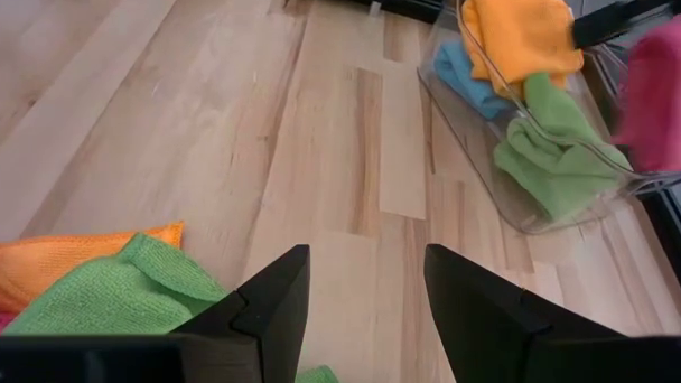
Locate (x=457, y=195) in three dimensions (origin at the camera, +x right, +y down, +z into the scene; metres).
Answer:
(0.105, 0.004, 0.328)

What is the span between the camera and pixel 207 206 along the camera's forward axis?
0.264m

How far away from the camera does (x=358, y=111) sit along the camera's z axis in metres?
0.356

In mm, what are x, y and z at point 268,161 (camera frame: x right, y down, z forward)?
(-59, -24, 298)

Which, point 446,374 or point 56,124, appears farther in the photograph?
point 56,124

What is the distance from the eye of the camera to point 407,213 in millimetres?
304

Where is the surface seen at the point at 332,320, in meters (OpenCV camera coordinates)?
(-0.006, 0.086, 0.241)

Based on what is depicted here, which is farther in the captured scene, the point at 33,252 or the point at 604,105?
the point at 604,105

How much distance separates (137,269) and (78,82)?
195 millimetres

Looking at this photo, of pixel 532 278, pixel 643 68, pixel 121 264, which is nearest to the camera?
pixel 121 264

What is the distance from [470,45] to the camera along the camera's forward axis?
1.193 ft

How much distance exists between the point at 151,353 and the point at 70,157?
0.946 ft

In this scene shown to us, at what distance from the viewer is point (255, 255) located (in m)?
0.253

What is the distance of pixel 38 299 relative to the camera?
0.173 m

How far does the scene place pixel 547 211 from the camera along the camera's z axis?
0.318 m

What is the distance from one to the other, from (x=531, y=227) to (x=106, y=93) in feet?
1.254

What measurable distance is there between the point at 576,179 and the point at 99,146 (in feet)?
1.243

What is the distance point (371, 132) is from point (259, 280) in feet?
0.919

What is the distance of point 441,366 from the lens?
9.53 inches

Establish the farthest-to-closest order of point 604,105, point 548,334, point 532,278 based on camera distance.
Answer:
point 604,105 → point 532,278 → point 548,334

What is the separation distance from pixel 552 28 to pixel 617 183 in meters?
0.170

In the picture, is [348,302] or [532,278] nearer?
[348,302]

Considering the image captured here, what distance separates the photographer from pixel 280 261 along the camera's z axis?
9.0cm
